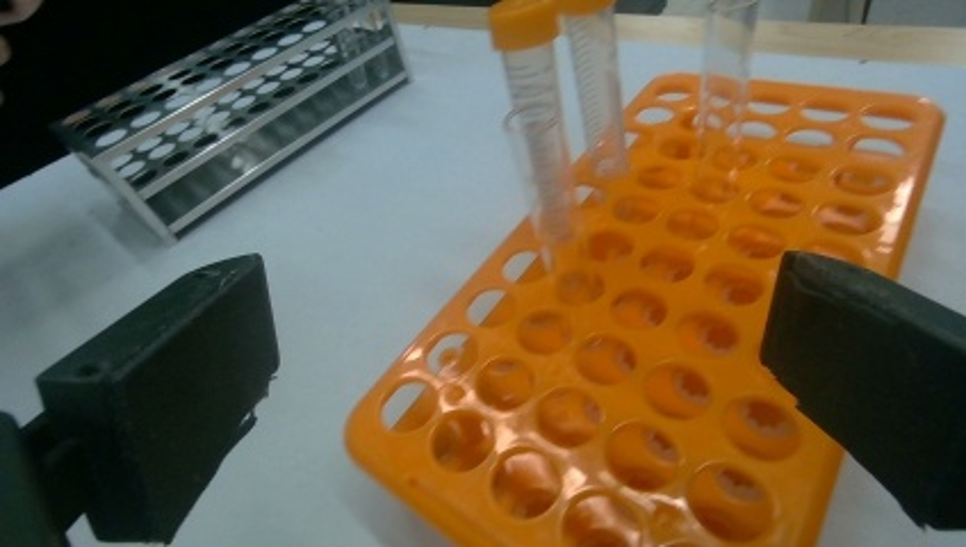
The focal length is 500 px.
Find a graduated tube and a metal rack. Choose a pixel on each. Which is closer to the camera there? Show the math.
Graduated tube: pixel (604, 156), depth: about 20.5 cm
Metal rack: pixel (183, 137), depth: about 33.9 cm
Depths: 20.5 < 33.9
Closer: graduated tube
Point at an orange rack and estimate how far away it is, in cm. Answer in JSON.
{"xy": [577, 418], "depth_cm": 14.4}
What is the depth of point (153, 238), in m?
0.353
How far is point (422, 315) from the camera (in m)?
0.248
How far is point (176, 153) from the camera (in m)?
0.334
